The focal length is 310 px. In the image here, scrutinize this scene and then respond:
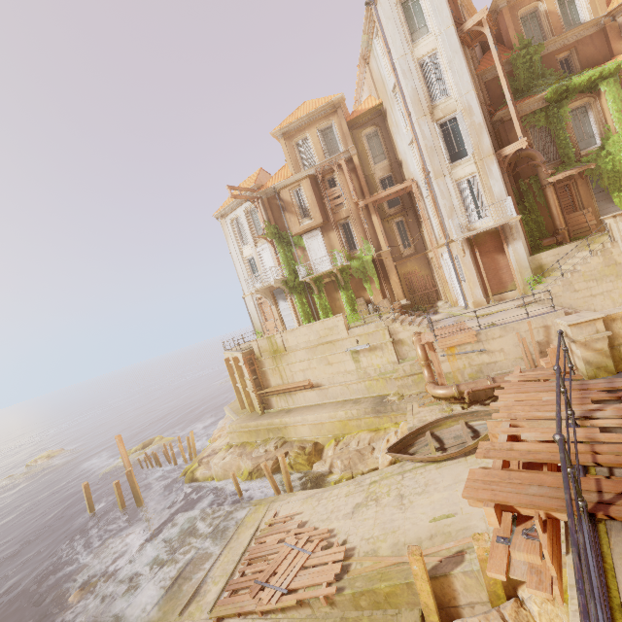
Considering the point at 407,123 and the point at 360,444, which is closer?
the point at 360,444

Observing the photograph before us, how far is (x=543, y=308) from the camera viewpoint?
13.7 m

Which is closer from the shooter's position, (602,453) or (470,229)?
(602,453)

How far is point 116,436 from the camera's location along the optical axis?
23.1m

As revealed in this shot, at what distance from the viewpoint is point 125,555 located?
1766 centimetres

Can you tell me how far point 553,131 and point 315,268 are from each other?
17960 millimetres

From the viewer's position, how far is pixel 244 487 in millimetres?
20438

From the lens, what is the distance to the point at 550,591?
132 inches

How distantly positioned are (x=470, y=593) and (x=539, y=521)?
731cm

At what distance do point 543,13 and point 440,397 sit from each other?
86.4 feet

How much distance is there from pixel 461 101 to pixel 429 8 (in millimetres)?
5765

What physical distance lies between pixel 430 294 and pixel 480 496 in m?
22.9

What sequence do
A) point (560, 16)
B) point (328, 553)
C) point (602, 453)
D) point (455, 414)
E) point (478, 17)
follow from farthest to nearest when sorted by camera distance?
point (560, 16) > point (478, 17) > point (455, 414) > point (328, 553) > point (602, 453)

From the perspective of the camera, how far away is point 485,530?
361 inches

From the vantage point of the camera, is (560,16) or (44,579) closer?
(44,579)

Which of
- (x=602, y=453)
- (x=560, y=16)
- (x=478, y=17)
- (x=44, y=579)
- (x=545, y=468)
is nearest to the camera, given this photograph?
(x=602, y=453)

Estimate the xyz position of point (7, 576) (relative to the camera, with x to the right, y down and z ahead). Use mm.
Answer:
(-20081, 17575, 20562)

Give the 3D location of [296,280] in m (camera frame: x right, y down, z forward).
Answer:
(-1.20, -2.61, 26.56)

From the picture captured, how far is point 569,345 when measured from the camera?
634cm

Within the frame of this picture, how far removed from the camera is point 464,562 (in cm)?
853

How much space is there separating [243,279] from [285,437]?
13.8 meters

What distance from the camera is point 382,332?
19.4 meters

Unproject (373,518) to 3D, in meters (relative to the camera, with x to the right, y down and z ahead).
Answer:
(2.43, 8.04, 12.05)
